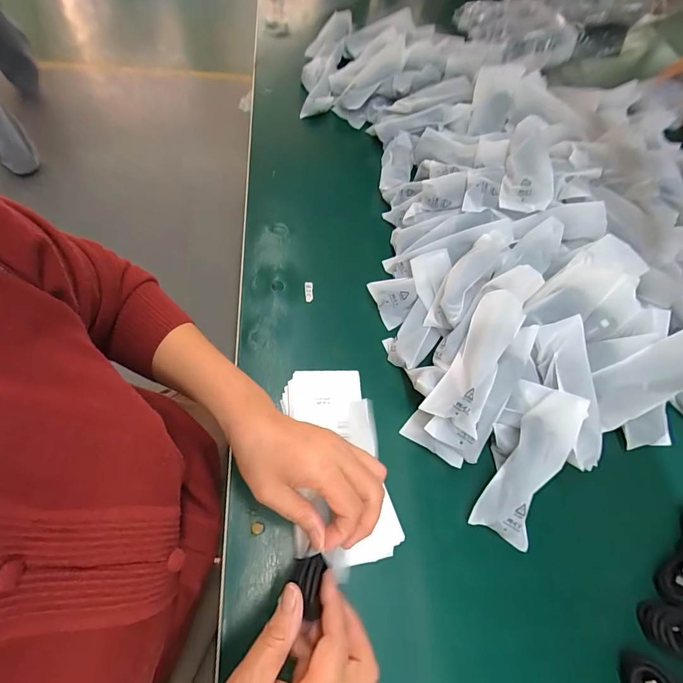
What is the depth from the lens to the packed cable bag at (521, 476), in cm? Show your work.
Edges: (565, 391), (507, 543)
Physical span across the line of sight ≈ 15.5 cm
Span in the image = √((565 − 507)² + (543 − 391)²) = 163 px
Focal length ≈ 380 px
Distance from the camera = focal length × physical span ÷ span in the image = 380 × 15.5 ÷ 163 = 36.1 cm
